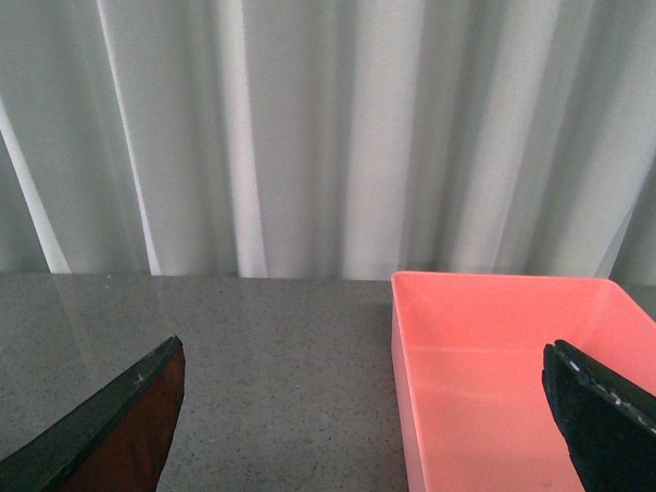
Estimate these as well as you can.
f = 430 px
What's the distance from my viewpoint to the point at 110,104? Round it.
0.57 m
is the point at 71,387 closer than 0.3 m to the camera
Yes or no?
no
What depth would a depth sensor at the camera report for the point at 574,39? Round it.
0.52 m
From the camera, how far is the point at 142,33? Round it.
0.50 m
